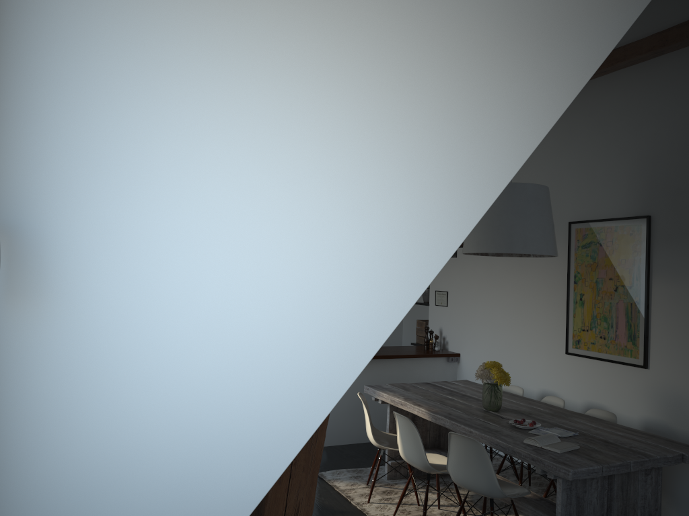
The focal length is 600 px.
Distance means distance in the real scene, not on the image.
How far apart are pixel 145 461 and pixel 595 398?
15.6 ft

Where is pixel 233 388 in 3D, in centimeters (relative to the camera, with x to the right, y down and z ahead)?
(-21, 24, 111)

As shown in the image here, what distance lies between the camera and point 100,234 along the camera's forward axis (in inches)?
40.0

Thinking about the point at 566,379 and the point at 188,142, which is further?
the point at 566,379

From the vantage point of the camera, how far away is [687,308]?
432 centimetres

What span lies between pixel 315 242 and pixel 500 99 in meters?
0.58

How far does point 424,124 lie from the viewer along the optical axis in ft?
4.25

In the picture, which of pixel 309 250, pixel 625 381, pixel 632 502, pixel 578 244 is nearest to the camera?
pixel 309 250

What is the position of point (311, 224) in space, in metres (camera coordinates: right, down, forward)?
(-0.07, -0.07, 1.18)

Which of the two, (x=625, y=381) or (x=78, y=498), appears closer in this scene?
(x=78, y=498)

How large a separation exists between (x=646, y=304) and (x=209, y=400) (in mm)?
4334

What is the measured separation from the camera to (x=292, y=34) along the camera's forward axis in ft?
3.82

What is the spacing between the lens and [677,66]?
14.7ft

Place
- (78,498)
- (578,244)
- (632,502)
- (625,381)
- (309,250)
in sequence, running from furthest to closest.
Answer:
(578,244) → (625,381) → (632,502) → (309,250) → (78,498)

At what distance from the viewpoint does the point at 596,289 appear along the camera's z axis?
5.02m

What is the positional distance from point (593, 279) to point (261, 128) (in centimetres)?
455

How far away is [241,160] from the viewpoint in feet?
3.67

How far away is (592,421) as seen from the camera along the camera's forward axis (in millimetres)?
4238

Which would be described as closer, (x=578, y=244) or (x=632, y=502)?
(x=632, y=502)

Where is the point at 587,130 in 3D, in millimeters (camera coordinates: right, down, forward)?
(2129, -1116, 5223)

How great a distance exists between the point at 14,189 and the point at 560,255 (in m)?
5.13

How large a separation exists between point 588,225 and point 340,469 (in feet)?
10.0

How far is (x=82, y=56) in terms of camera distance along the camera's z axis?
1.00 metres
